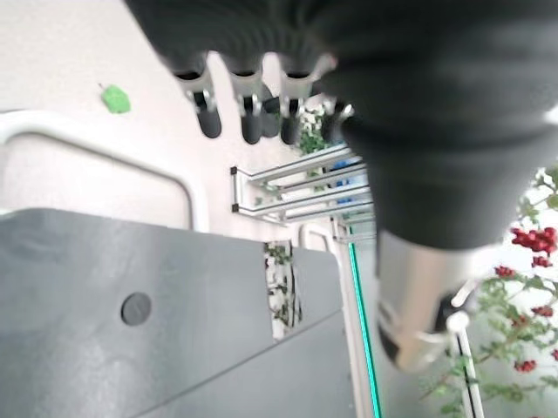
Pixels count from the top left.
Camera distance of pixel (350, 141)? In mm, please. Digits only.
73
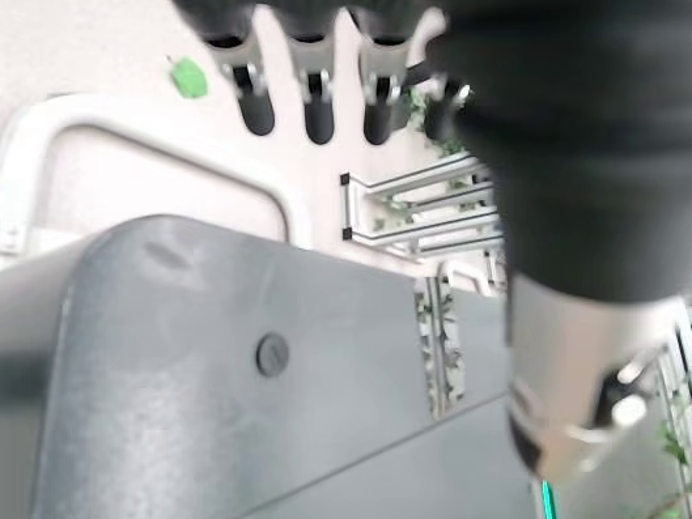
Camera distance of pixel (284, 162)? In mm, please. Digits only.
944
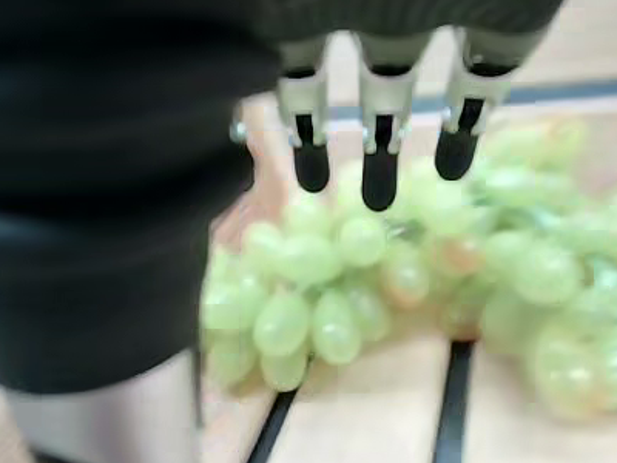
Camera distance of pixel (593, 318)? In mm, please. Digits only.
166
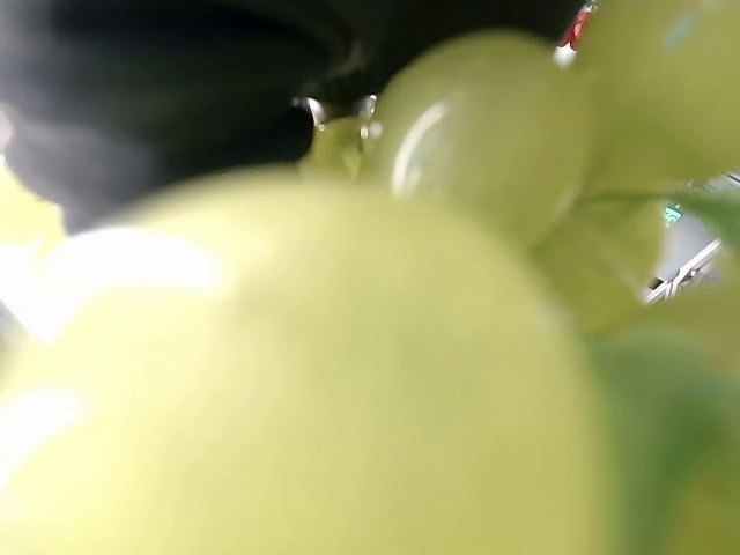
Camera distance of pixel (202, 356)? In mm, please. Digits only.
56
